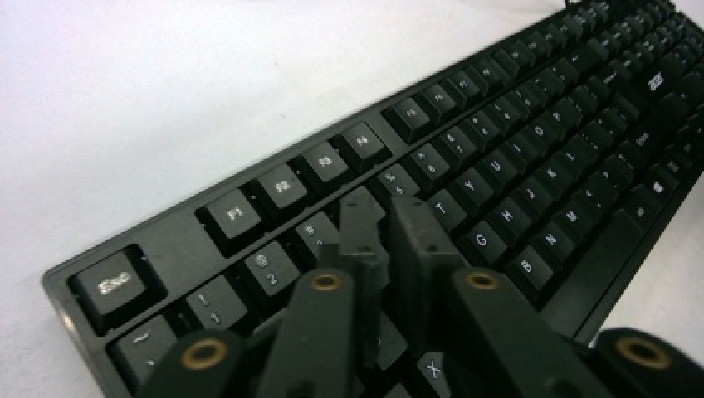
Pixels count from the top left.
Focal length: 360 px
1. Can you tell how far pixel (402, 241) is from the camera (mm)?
Approximately 89 mm.
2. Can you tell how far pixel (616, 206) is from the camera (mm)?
Approximately 173 mm.
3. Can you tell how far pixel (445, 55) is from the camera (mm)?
Approximately 219 mm.
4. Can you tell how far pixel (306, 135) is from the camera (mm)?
Approximately 165 mm.
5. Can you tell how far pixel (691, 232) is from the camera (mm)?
Approximately 202 mm.
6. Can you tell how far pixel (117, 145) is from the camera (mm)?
Approximately 140 mm.
